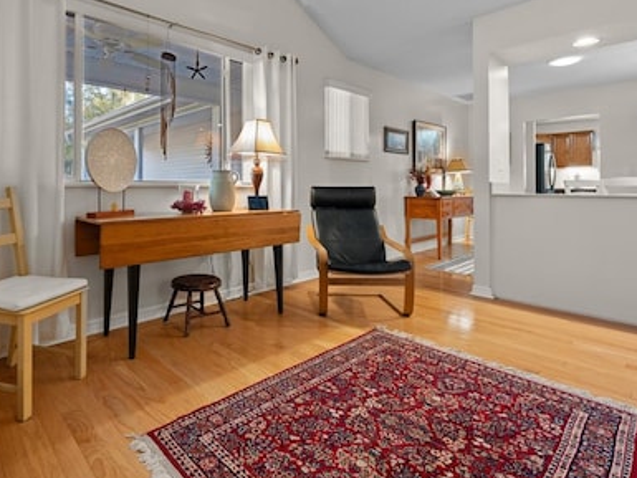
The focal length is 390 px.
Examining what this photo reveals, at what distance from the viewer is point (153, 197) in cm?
259

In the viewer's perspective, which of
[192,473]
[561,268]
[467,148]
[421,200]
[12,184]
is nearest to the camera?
[192,473]

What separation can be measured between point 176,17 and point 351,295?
260 centimetres

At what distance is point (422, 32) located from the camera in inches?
153

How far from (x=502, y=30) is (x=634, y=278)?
6.85 ft

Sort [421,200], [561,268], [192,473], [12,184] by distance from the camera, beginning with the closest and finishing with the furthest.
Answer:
[192,473], [12,184], [561,268], [421,200]

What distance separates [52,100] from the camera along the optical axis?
192 centimetres

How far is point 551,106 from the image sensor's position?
250 inches

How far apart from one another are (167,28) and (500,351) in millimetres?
2949

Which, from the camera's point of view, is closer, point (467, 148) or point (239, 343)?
point (239, 343)

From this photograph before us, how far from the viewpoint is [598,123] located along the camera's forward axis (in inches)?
247

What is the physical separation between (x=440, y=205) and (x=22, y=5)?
15.5ft

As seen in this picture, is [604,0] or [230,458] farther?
[604,0]

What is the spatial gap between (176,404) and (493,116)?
131 inches

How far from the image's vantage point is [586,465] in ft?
5.31

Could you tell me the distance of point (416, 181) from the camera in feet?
18.6

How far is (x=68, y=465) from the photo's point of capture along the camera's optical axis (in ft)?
4.12

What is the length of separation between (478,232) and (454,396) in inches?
78.8

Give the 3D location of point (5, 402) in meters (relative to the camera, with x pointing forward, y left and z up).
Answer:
(1.54, 1.35, -0.71)

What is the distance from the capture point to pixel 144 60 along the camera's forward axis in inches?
97.8

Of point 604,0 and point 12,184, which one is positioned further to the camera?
point 604,0

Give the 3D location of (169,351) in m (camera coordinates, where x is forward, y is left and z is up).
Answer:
(2.19, 0.86, -0.63)

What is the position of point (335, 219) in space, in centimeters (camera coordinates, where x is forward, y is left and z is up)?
(345, -10, 19)
